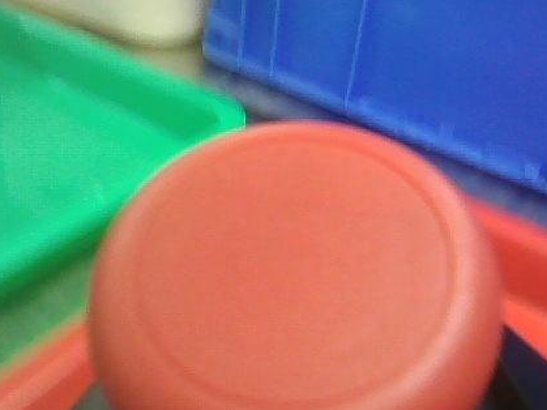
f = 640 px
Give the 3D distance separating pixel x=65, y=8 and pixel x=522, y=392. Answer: That's roughly 50.4 cm.
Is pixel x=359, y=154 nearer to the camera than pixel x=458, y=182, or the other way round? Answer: Closer: pixel x=359, y=154
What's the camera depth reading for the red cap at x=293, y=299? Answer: Close to 7.2 cm.
